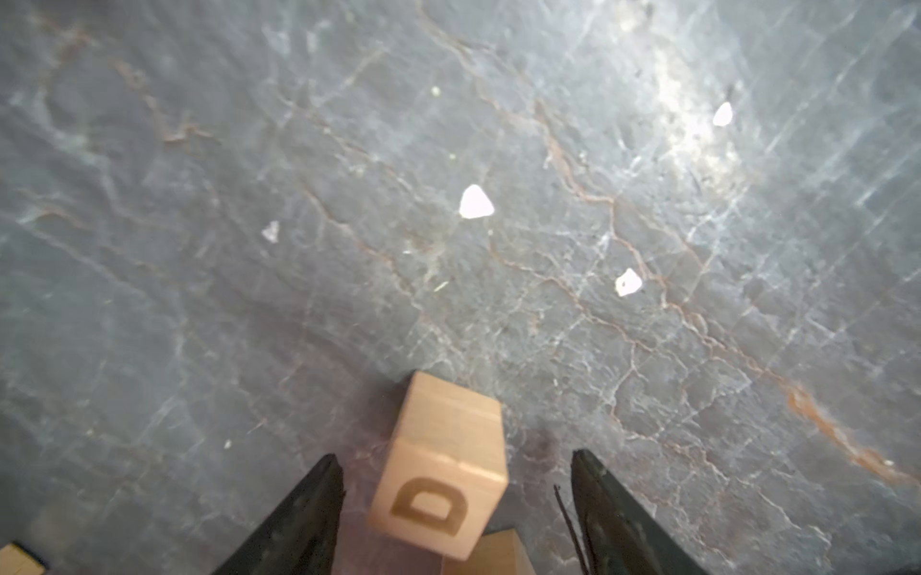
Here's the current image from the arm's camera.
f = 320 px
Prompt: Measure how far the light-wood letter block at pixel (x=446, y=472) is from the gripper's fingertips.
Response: It measures 16 millimetres.

